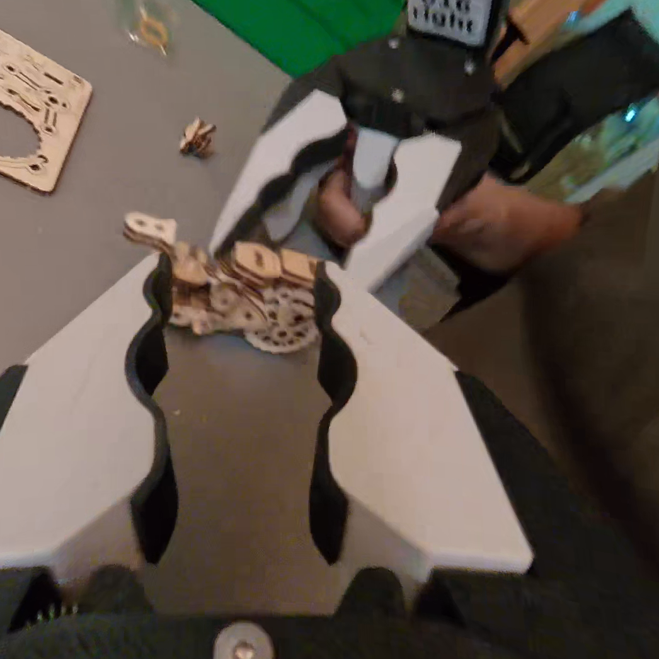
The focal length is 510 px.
Query: Which is farther away in this picture, pixel (103, 167) or pixel (16, 436)?
Result: pixel (103, 167)
Query: From pixel (290, 598), how far is pixel (280, 516)? Round it.
Result: 3 centimeters
Query: Does the gap between the lens and pixel (280, 516) exceed 9 centimeters?
Result: yes
